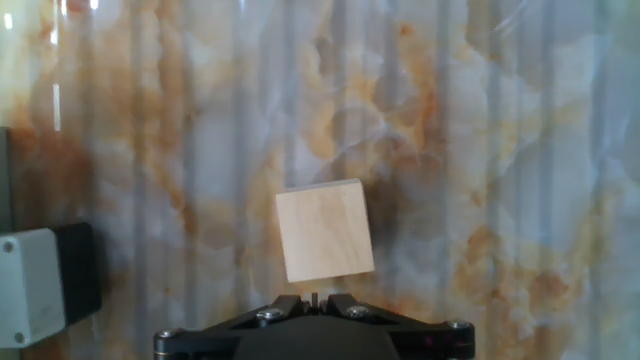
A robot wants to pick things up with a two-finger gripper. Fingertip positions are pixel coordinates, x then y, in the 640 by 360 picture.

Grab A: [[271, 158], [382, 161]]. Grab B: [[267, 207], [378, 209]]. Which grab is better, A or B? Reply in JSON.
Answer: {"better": "B", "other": "slips"}

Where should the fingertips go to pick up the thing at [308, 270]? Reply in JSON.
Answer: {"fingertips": [[271, 233], [380, 217]]}

